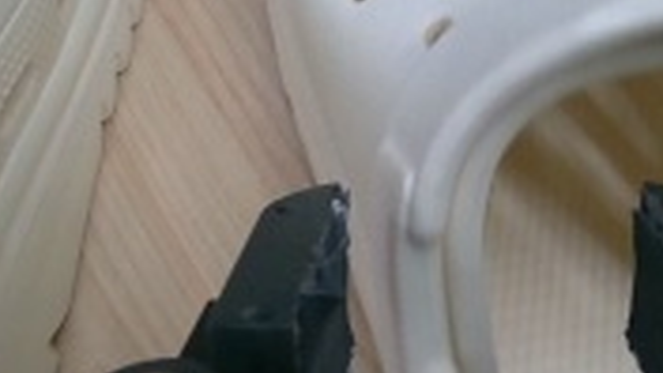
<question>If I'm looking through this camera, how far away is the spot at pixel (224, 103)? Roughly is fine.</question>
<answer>Around 9 inches</answer>
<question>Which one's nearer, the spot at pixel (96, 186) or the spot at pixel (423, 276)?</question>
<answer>The spot at pixel (423, 276)</answer>
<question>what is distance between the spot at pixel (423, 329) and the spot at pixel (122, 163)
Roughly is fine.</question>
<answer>Around 5 inches</answer>
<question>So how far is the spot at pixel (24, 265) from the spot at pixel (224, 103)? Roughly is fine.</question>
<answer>Around 3 inches</answer>
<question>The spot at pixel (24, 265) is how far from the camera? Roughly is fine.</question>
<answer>Around 7 inches</answer>
